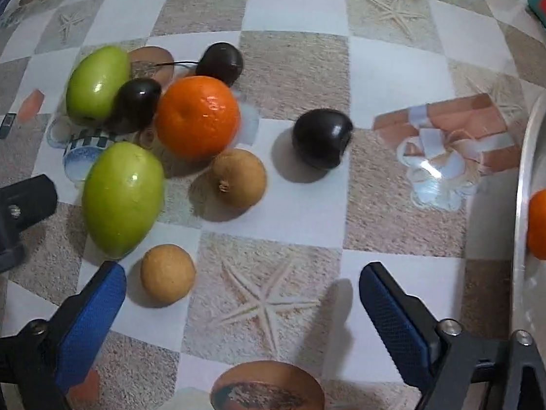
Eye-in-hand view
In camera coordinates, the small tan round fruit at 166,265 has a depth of 11.8 cm.
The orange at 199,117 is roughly 3.8 cm across.
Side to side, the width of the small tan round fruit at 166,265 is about 2.4 cm.
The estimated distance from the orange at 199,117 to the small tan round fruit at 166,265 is 6.3 cm.
